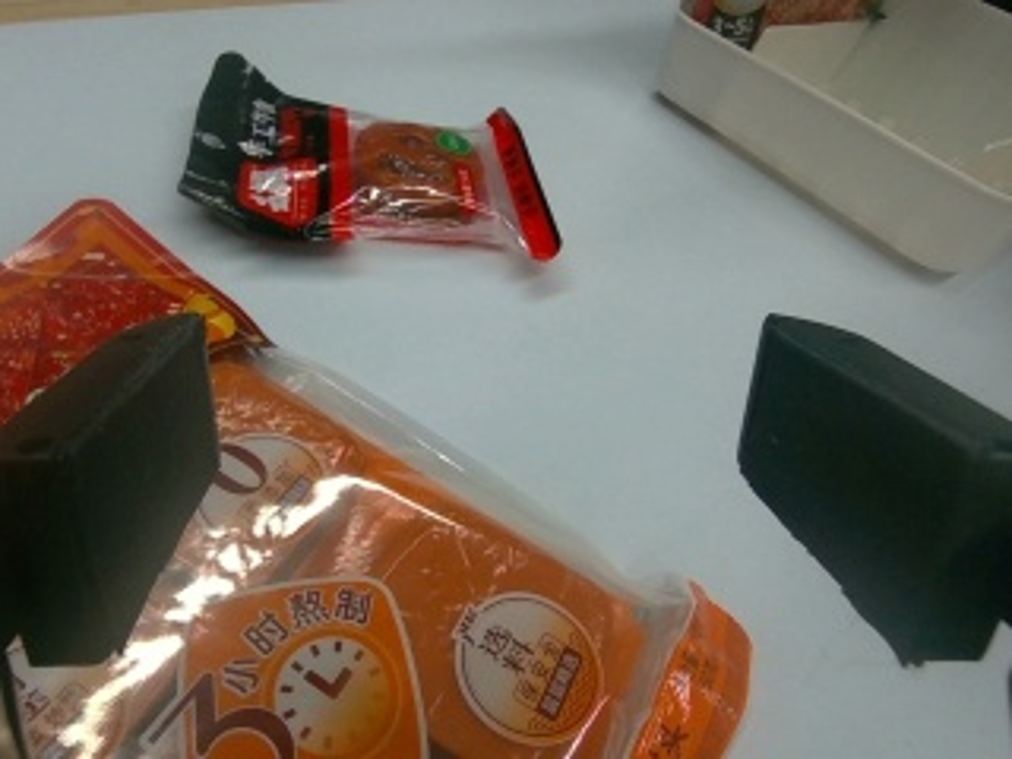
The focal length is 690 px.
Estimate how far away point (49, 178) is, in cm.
27.5
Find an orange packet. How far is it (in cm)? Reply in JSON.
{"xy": [403, 634], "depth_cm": 16.0}
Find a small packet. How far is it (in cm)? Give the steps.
Location: (374, 162)
Opposite edges: (193, 132), (548, 208)
Apparent size = √((548 − 193)² + (208 − 132)²) = 363 px
Physical size ≈ 15.3 cm
Distance from the camera = focal length × physical size ÷ apparent size = 690 × 15.3 ÷ 363 = 29.1 cm
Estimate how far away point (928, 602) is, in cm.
7.3
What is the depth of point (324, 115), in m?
0.32
